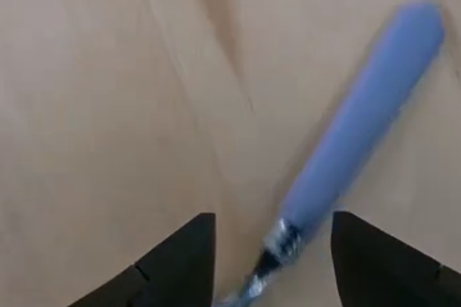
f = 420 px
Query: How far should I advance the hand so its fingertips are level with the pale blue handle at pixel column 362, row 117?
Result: To be level with the pale blue handle at pixel column 362, row 117, the gripper must still advance 30 millimetres.
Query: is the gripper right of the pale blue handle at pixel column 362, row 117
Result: No.
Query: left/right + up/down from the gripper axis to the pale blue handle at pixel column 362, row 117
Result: Aligning the claw with the pale blue handle at pixel column 362, row 117 in the gripper frame takes 27 millimetres to the right and 24 millimetres up.
